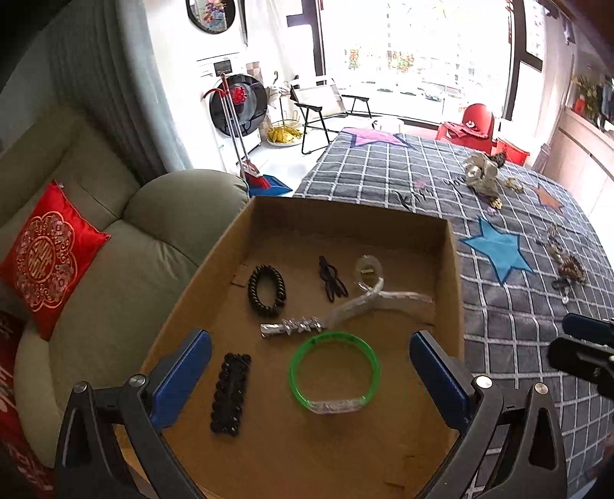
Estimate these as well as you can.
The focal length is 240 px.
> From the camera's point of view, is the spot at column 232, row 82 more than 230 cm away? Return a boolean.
false
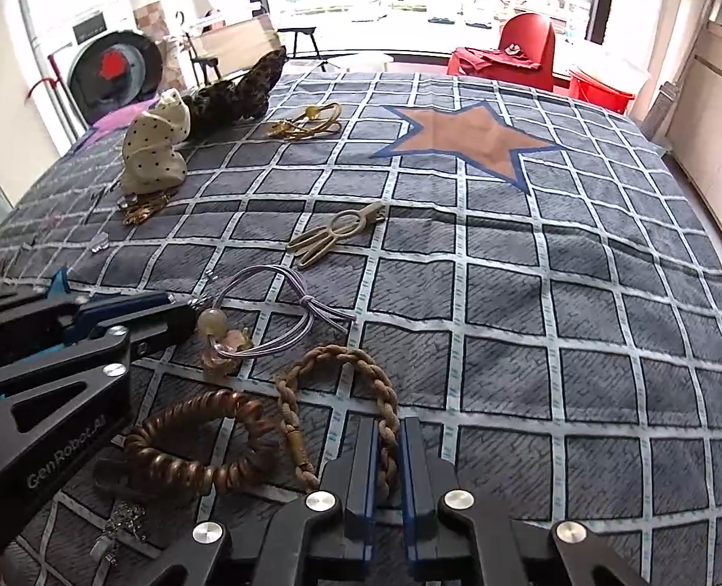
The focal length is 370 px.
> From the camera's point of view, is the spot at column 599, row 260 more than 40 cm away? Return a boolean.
false
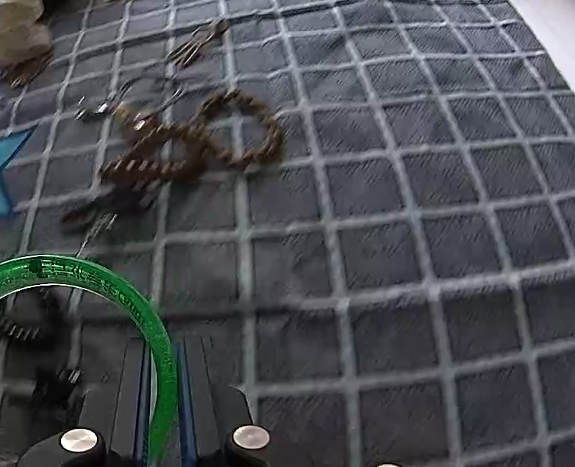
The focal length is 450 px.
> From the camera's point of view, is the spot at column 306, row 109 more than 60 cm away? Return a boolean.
false
